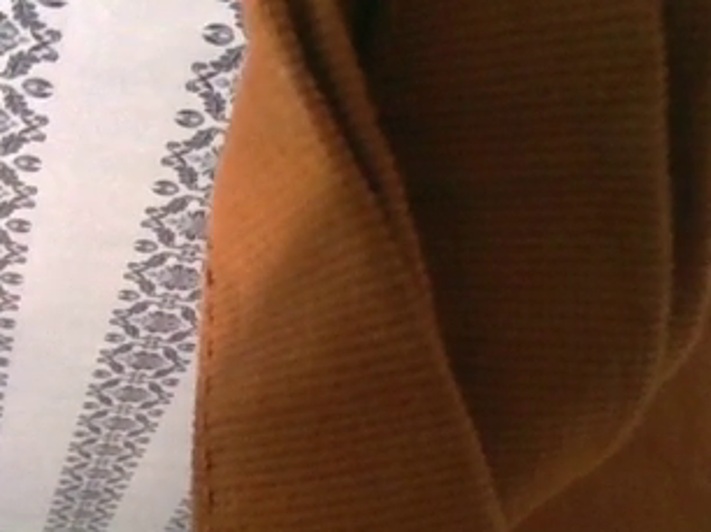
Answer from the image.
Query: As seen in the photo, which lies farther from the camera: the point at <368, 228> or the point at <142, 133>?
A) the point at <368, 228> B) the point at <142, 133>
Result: B
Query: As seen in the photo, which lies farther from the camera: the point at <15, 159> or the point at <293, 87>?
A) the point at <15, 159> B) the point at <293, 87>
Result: A
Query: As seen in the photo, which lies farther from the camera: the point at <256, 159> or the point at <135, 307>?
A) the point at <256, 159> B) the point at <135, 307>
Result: B
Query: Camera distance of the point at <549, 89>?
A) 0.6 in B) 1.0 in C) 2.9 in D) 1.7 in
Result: C
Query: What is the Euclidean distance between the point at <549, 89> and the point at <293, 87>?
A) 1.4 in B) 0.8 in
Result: B
